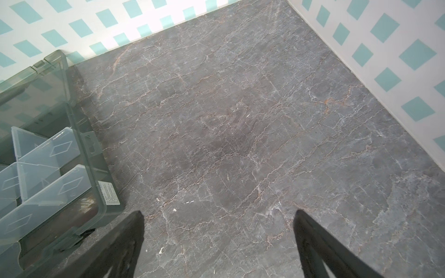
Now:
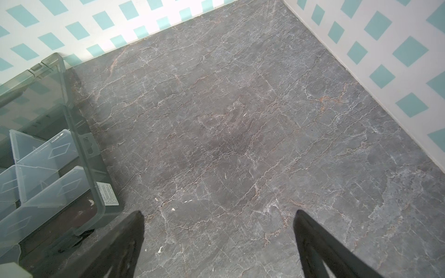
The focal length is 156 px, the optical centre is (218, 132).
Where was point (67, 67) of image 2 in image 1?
[69, 64]
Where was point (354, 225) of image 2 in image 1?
[358, 229]
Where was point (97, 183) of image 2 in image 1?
[99, 182]
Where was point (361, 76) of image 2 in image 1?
[366, 79]
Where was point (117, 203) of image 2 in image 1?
[119, 203]
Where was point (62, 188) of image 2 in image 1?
[63, 187]
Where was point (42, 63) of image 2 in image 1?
[44, 60]
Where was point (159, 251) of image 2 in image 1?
[160, 252]
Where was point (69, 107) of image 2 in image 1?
[71, 105]
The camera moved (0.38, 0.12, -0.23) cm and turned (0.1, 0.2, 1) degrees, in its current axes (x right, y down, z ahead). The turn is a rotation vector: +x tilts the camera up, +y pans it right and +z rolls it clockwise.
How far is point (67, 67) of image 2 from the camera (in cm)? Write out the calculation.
In image 1: (69, 64)
Lens distortion: small
With the camera's turn undone = (69, 64) rotated by (-0.1, -0.2, -1) degrees = (67, 67)
Shift in x = 67 - 67 = 0 px, too small to triangulate
Depth by eye ≈ 37.5 cm
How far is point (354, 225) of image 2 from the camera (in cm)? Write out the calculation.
In image 1: (358, 229)
Lens distortion: small, but non-square pixels can throw off triangulation
Depth by eye ≈ 19.1 cm
